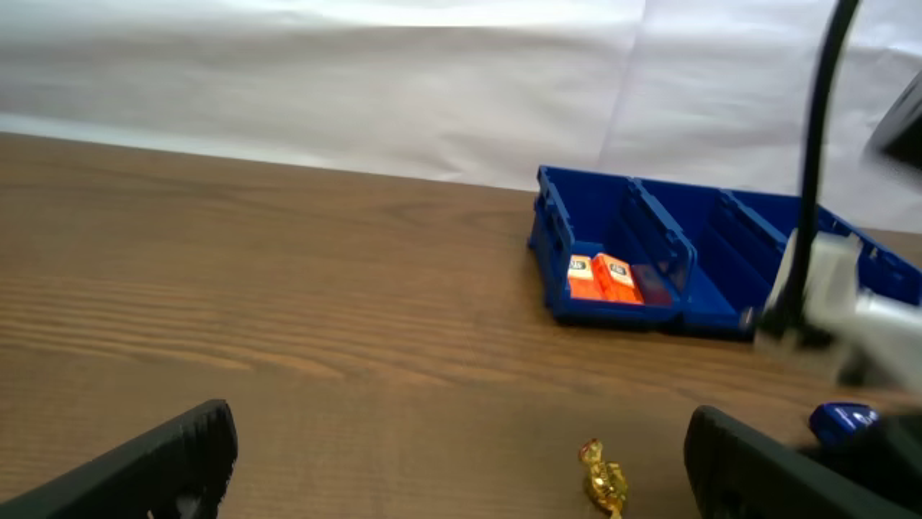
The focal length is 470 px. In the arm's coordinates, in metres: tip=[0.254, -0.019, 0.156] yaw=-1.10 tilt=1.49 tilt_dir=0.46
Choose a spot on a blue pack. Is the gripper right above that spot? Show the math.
Blue pack: at (844, 420)
Spot straight below the gripper: below the image
Gap right in the image ≈ 0.274 m
Gap up in the image ≈ 0.150 m
Image right, in the arm's axes = (cos(yaw), sin(yaw)) = (cos(-1.10), sin(-1.10)) = (0.454, -0.891)
Image up, in the arm's axes = (-sin(yaw), cos(yaw)) = (0.891, 0.454)
Move = gap right × image right + gap up × image up = 0.274 × (0.454, -0.891) + 0.150 × (0.891, 0.454) = (0.258, -0.176) m
Target = tip + move = (0.254, -0.019) + (0.258, -0.176) = (0.512, -0.195) m
Length of the move = √(0.258² + (-0.176)²) = 0.312 m
Lined up (within 0.02 m)? 0.312 ≥ 0.02, so no
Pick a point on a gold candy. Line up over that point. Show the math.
Gold candy: at (602, 476)
Spot straight below the gripper: below the image
Gap right in the image ≈ 0.105 m
Gap up in the image ≈ 0.103 m
Image right, in the arm's axes = (cos(yaw), sin(yaw)) = (cos(-1.10), sin(-1.10)) = (0.454, -0.891)
Image up, in the arm's axes = (-sin(yaw), cos(yaw)) = (0.891, 0.454)
Move = gap right × image right + gap up × image up = 0.105 × (0.454, -0.891) + 0.103 × (0.891, 0.454) = (0.139, -0.047) m
Target = tip + move = (0.254, -0.019) + (0.139, -0.047) = (0.393, -0.066) m
Length of the move = √(0.139² + (-0.047)²) = 0.147 m
Lined up already (within 0.02 m)? 0.147 ≥ 0.02, so no
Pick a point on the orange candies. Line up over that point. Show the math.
Orange candies: at (605, 277)
Spot straight below the gripper: below the image
Gap right in the image ≈ 0.143 m
Gap up in the image ≈ 0.282 m
Image right, in the arm's axes = (cos(yaw), sin(yaw)) = (cos(-1.10), sin(-1.10)) = (0.454, -0.891)
Image up, in the arm's axes = (-sin(yaw), cos(yaw)) = (0.891, 0.454)
Move = gap right × image right + gap up × image up = 0.143 × (0.454, -0.891) + 0.282 × (0.891, 0.454) = (0.316, 0.001) m
Target = tip + move = (0.254, -0.019) + (0.316, 0.001) = (0.570, -0.018) m
Length of the move = √(0.316² + 0.001²) = 0.316 m
Lined up already (within 0.02 m)? 0.316 ≥ 0.02, so no
